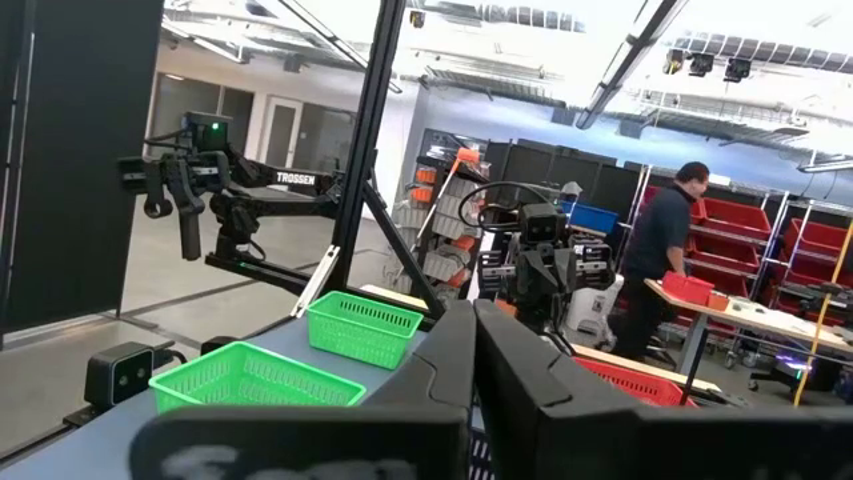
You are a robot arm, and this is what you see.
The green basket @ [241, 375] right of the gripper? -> No
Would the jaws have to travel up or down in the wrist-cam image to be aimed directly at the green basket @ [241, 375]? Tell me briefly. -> Direction: down.
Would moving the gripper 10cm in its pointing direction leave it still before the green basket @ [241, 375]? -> Yes
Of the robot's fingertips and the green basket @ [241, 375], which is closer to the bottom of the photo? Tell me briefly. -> The green basket @ [241, 375] is closer to the bottom edge than the robot's fingertips.
